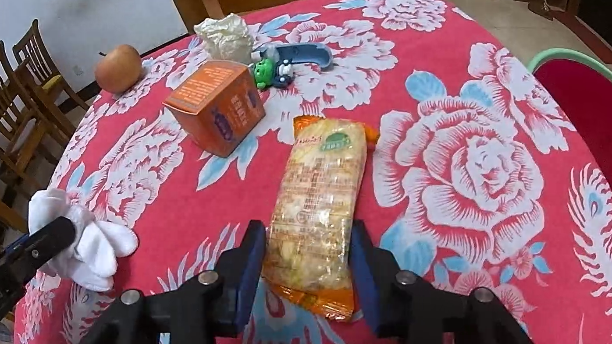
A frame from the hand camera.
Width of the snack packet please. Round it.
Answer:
4 cm.
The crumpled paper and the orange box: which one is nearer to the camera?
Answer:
The orange box.
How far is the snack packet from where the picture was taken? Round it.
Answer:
12 cm.
